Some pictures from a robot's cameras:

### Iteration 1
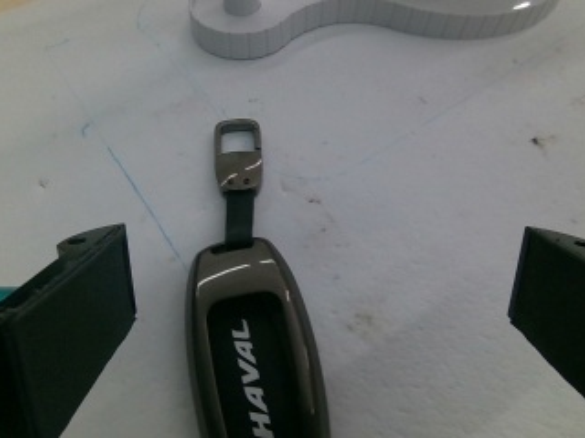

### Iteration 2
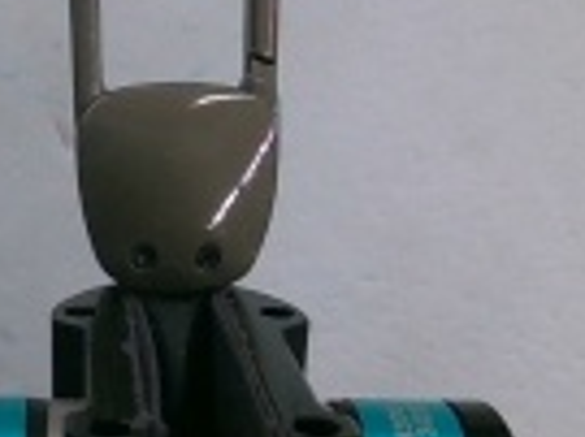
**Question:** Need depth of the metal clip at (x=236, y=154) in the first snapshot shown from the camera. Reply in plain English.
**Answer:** The depth is 17.3 centimetres.

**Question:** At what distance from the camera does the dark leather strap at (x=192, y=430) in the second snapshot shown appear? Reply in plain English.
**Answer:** It's about 10.9 centimetres away.

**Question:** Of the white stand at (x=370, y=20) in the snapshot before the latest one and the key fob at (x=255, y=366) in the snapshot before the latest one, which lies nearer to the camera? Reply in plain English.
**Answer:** The key fob is closer.

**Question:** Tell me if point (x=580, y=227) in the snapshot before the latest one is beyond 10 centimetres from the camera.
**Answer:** Yes

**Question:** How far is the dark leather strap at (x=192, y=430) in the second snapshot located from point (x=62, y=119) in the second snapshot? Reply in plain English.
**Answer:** Just about 8.4 centimetres.

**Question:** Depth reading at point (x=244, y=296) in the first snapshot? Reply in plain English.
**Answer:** About 13.1 centimetres from the camera.

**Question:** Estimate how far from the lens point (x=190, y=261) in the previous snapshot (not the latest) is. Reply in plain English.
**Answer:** Roughly 15.3 centimetres from the viewpoint.

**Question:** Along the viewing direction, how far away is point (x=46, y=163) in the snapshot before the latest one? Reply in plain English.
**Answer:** 17.5 centimetres.

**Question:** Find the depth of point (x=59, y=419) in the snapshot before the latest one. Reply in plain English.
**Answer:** Depth: 6.3 centimetres.

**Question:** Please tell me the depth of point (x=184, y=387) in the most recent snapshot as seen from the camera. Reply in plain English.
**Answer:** It's 11.2 centimetres away.

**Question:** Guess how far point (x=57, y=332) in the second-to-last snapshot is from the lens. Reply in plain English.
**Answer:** That's 6.4 centimetres.

